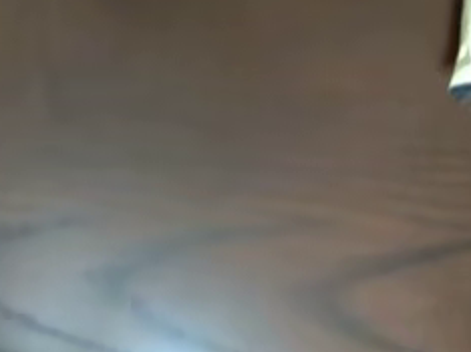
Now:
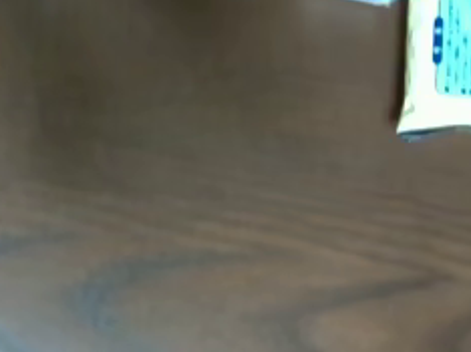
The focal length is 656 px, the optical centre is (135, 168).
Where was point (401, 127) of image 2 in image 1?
[455, 81]
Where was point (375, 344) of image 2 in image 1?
[420, 311]
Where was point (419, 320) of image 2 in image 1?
[470, 284]
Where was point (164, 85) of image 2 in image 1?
[182, 49]
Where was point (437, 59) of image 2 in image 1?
out of view
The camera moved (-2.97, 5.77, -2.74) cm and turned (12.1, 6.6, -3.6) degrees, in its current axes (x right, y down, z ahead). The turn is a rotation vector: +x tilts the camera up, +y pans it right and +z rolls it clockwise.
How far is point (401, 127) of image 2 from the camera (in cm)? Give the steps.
Match in image 1: (455, 81)
Lens distortion: small
Corrected for the turn = (455, 81) rotated by (-12.1, -6.6, 3.6) degrees = (366, 238)
Shift in y = 238 − 127 = 111 px
Pixels from centre = 238 − 168 = 70 px
Depth = (focal length × move down − pixels from centre × move ahead) / shift = (656 × 5.77 − 70 × (-2.74)) / 111 = (3785.12 − (-191.8)) / 111 = 3976.92 / 111 = 35.8 cm
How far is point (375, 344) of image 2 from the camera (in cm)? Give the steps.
Match in image 1: (420, 311)
Lens distortion: small
Corrected for the turn = (420, 311) rotated by (-12.1, -6.6, 3.6) degrees = (337, 472)
Shift in y = 472 − 344 = 128 px
Pixels from centre = 472 − 168 = 304 px
Depth = (focal length × move down − pixels from centre × move ahead) / shift = (656 × 5.77 − 304 × (-2.74)) / 128 = (3785.12 − (-832.96)) / 128 = 4618.08 / 128 = 36.1 cm
